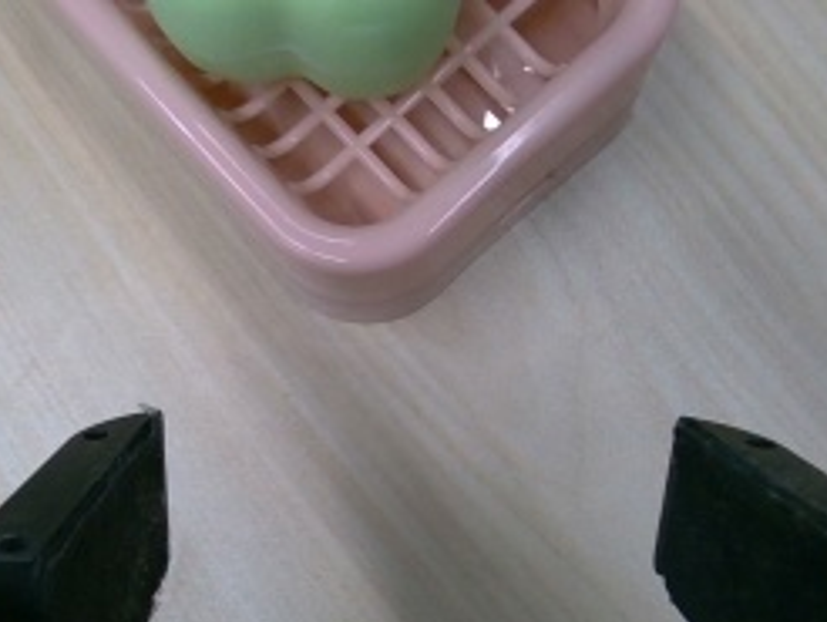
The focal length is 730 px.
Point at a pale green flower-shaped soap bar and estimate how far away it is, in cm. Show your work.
Location: (361, 45)
Edge pixels: (179, 48), (442, 48)
Span in pixels = 442 - 179 = 263 px
Real span ~ 4.3 cm
Depth = focal length * real span / span in pixels = 730 * 4.3 / 263 = 11.9 cm
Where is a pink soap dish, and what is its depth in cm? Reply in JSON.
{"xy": [374, 186], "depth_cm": 13.9}
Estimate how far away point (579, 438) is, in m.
0.14
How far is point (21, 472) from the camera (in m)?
0.15
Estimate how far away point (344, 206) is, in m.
0.14
